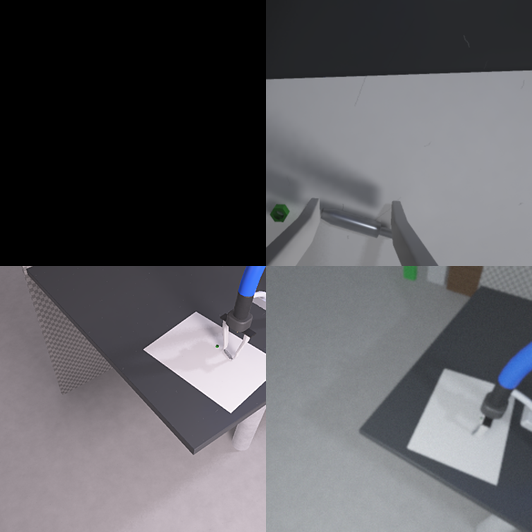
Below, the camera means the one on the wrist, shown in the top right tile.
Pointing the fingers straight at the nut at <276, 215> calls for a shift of 5 centimeters to the left and 1 centimeter down.
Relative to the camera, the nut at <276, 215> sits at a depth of 17 centimeters.
